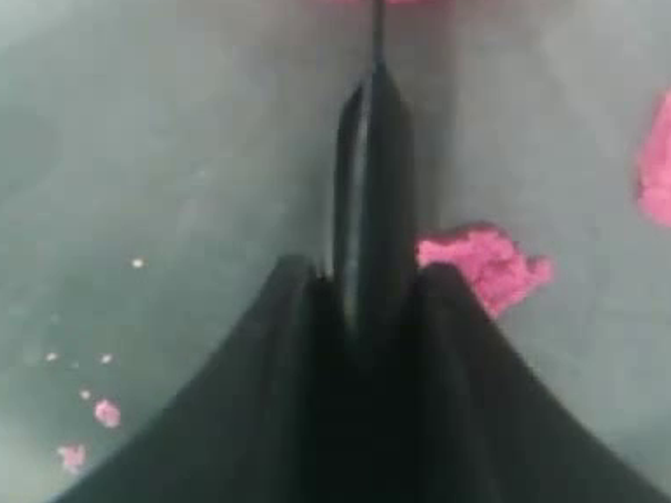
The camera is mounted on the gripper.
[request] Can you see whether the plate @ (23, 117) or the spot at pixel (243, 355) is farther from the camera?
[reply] plate @ (23, 117)
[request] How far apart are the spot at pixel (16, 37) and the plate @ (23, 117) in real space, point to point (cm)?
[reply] 1.3
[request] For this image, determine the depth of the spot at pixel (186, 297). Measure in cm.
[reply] 14.1
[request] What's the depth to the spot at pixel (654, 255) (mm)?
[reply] 136
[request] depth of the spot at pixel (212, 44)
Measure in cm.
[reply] 13.2
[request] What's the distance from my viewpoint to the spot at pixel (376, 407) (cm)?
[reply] 11.5
